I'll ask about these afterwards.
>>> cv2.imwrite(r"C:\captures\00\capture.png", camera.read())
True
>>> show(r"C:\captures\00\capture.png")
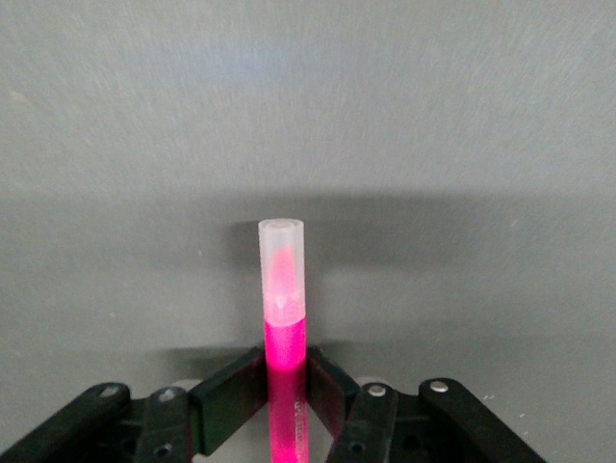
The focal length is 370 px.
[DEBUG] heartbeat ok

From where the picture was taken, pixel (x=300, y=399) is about 133 millimeters away.
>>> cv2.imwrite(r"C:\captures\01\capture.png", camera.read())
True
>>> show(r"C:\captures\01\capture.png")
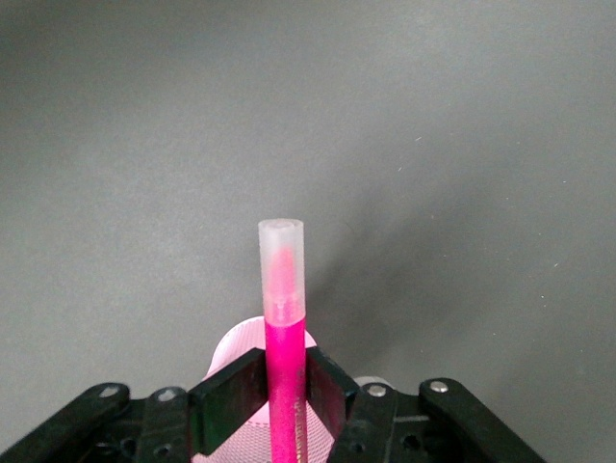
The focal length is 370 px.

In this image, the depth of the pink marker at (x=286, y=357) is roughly 131 millimeters.
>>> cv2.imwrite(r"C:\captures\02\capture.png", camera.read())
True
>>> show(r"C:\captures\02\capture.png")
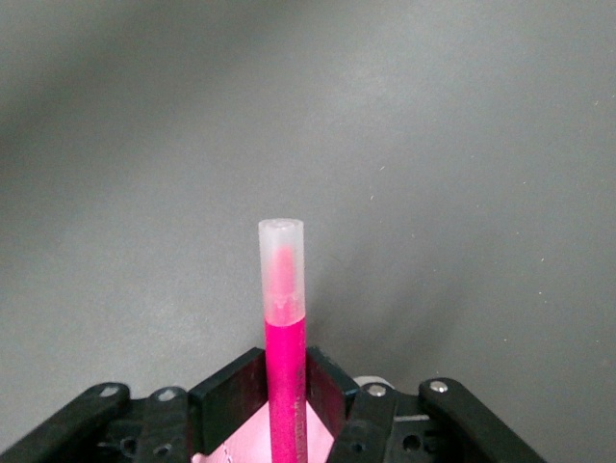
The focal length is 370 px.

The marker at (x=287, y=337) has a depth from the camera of 131 millimeters.
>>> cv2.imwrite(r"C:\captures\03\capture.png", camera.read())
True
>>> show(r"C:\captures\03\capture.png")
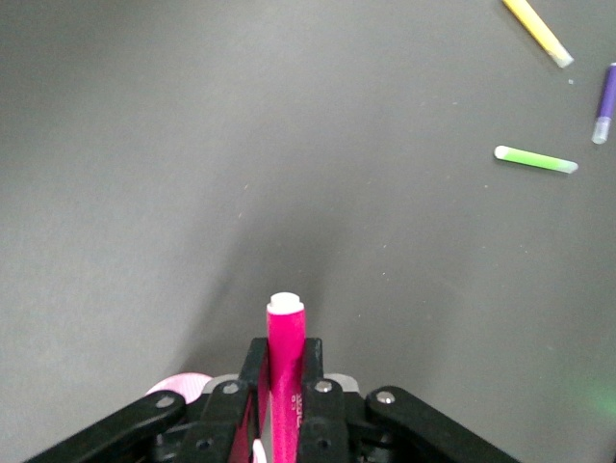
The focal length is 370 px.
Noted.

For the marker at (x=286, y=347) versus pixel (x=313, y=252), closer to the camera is the marker at (x=286, y=347).
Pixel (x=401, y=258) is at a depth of 387 millimeters.
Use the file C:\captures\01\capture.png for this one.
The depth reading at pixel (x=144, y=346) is 264 millimeters.
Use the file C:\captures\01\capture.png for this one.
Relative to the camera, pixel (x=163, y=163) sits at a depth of 261 millimeters.
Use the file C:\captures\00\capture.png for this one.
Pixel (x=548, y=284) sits 154 millimeters from the camera.
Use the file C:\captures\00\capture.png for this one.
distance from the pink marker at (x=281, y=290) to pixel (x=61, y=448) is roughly 68 millimeters
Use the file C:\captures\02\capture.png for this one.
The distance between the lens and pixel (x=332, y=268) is 281 millimeters.
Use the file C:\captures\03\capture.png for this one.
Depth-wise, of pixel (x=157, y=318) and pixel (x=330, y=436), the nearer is pixel (x=330, y=436).
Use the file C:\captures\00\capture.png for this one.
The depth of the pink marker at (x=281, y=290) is 123 millimeters.
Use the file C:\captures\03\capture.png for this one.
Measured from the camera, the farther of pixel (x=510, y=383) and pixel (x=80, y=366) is pixel (x=510, y=383).
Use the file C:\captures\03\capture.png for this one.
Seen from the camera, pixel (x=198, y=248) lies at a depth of 316 millimeters.
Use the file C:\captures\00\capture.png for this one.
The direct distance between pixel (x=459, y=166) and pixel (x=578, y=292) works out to 77 millimeters.
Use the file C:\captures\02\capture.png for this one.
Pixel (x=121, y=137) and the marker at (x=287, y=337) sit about 235 millimeters from each other.
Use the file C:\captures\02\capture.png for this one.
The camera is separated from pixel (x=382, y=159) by 306 millimeters.
